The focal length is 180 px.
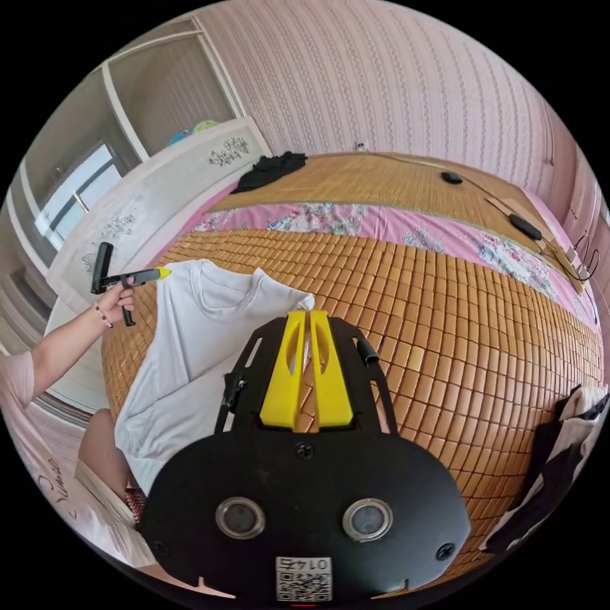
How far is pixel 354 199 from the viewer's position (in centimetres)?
53.4

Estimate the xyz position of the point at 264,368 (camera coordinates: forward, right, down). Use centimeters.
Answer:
(7.6, -1.9, 2.6)

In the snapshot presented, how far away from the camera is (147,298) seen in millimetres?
575

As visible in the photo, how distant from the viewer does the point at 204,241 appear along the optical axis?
67.0cm

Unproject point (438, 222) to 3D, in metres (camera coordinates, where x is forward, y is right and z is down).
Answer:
(0.380, 0.370, -0.249)

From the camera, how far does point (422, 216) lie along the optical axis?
0.408 metres

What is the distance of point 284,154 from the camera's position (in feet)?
3.566

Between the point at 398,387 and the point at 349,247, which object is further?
the point at 349,247

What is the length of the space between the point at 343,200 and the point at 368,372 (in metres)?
0.636

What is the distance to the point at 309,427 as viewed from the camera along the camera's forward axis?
8.79 inches

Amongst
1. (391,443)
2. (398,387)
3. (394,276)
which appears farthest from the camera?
(394,276)

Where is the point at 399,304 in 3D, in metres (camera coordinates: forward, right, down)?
(0.290, 0.164, -0.011)

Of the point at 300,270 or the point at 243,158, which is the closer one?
the point at 300,270

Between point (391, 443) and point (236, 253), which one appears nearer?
point (391, 443)

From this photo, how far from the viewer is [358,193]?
1.823 feet

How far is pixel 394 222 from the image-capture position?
16.41 inches

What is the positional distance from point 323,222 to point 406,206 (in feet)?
0.893

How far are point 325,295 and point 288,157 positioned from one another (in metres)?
1.289

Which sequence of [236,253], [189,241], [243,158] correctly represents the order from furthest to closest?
[243,158] > [189,241] > [236,253]

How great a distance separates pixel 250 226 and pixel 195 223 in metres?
0.581

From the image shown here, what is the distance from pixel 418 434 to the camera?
17.8 cm

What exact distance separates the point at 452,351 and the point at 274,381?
28.7cm

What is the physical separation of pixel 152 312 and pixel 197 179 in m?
1.006
